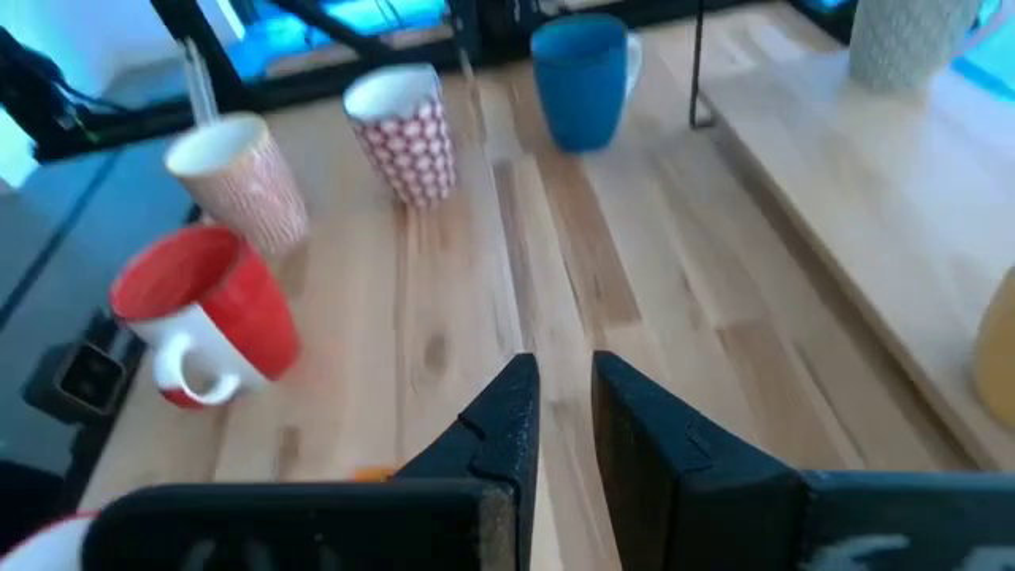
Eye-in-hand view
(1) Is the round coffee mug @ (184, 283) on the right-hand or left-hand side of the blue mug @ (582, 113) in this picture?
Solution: Left.
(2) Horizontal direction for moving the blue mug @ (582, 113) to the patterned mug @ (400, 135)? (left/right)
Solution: Left.
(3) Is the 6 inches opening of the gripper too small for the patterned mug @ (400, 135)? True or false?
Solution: False.
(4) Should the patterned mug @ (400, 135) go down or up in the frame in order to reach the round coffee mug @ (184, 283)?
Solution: Down.
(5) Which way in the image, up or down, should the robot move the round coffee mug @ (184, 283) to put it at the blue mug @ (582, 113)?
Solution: Up.
